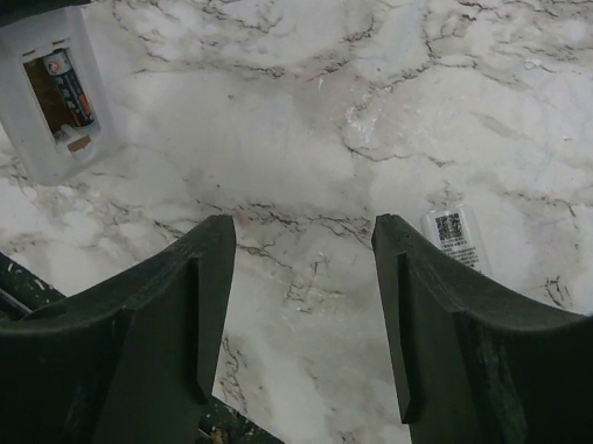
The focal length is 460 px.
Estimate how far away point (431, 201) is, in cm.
21.6
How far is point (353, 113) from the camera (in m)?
0.233
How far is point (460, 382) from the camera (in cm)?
6.3
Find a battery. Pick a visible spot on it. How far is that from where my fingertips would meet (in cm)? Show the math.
Where the fingertips would meet: at (304, 227), depth: about 14.9 cm
Battery: at (58, 68), depth: about 20.7 cm
Forward = object depth - fingertip depth = 20.7 - 14.9 = 5.8 cm
Right of the fingertips: about -11.4 cm
Down from the fingertips: about -6.5 cm
Total distance = sqrt(forward^2 + right^2 + down^2) = sqrt(5.8^2 + (-11.4)^2 + (-6.5)^2) = 14.3 cm
